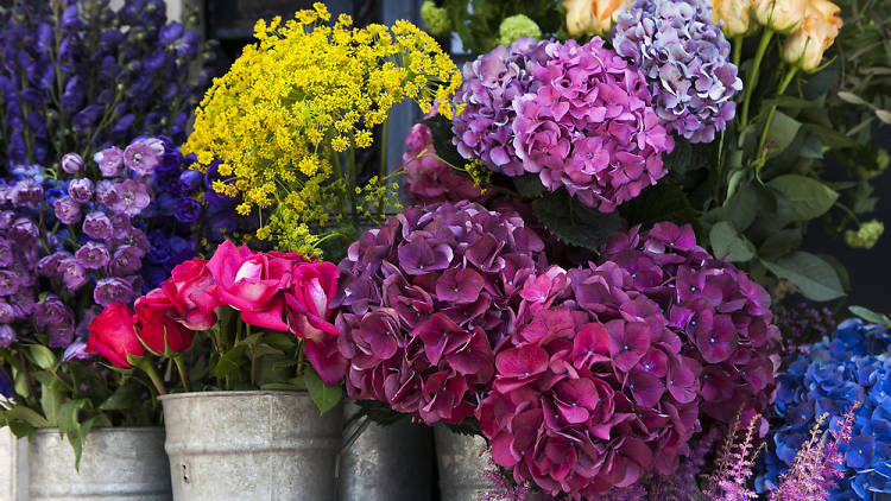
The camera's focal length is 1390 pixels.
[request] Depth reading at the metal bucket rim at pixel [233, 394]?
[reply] 1.35 m.
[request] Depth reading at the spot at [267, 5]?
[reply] 1.94 m.
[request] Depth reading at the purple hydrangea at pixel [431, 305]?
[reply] 1.24 m.
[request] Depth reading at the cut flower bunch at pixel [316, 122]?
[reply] 1.38 m.
